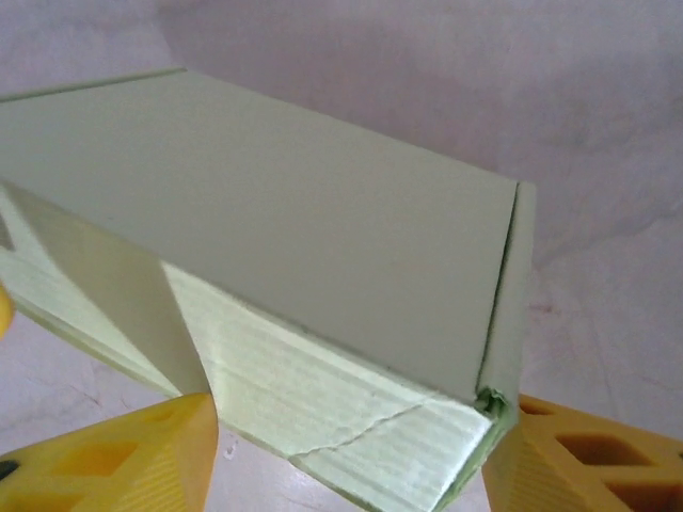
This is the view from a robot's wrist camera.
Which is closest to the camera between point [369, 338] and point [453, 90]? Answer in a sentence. Looking at point [369, 338] and point [453, 90], what sits nearer the lens is point [369, 338].
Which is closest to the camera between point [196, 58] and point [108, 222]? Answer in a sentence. Looking at point [196, 58] and point [108, 222], what sits nearer the lens is point [108, 222].
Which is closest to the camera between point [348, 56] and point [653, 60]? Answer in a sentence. Looking at point [348, 56] and point [653, 60], what sits nearer the lens is point [653, 60].
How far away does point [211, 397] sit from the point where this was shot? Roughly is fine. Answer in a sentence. The camera sees point [211, 397] at a depth of 9 centimeters.
